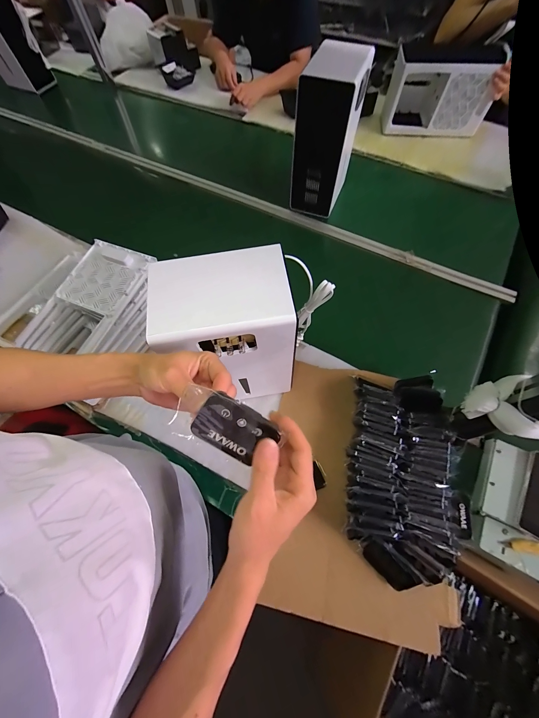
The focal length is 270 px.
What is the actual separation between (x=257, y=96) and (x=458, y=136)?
873 mm

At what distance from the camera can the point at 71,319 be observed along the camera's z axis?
2.342 feet

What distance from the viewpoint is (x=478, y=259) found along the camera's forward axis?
1.15m

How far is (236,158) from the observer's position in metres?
1.47

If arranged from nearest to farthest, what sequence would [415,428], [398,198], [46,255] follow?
[415,428] → [46,255] → [398,198]

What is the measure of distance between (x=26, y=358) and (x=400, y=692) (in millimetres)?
1088

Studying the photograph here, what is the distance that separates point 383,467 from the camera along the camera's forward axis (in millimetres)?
545

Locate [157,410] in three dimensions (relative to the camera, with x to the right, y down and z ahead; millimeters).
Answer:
(-278, 128, 669)

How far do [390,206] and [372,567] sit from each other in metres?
1.31

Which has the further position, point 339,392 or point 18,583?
point 339,392

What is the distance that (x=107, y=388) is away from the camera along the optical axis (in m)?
0.34

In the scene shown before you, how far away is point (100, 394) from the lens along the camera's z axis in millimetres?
345

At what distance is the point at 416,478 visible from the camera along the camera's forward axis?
0.53 m

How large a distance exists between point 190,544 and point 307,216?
993 millimetres

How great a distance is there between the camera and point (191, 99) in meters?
1.30

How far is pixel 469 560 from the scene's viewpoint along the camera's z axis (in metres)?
0.61

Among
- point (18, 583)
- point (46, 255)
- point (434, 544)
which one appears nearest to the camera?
point (18, 583)

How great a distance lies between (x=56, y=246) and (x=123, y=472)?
38.73 inches

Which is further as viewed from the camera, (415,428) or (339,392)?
(339,392)

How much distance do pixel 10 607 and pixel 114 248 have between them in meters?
0.75

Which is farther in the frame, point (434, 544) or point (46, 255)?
point (46, 255)

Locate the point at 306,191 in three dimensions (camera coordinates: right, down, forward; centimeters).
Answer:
(12.3, -56.0, 90.3)

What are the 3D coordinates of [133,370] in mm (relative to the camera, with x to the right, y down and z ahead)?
(-163, 13, 324)
